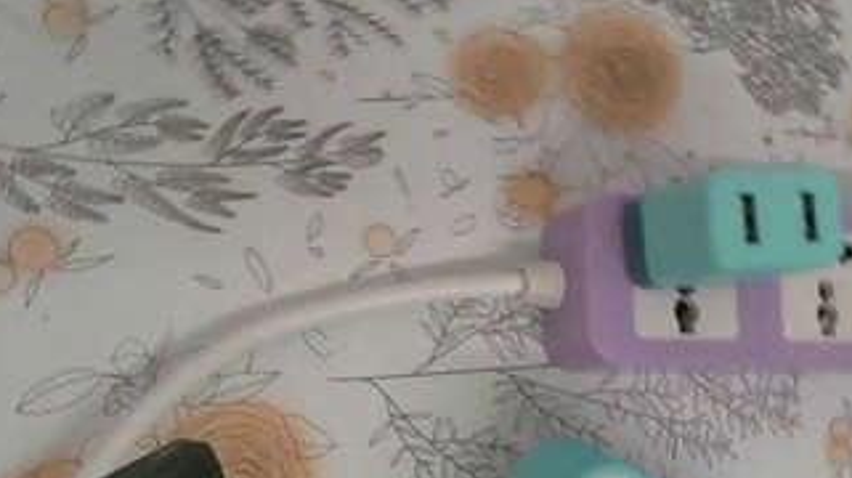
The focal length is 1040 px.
Input: If the camera rolled a half turn around its lens axis, which side of the image would the teal plug at pixel column 741, row 224 be on, left or right?
Output: left
Input: After a quarter turn to the left, which edge would the teal plug at pixel column 741, row 224 be closer to, the bottom or top?
Output: top
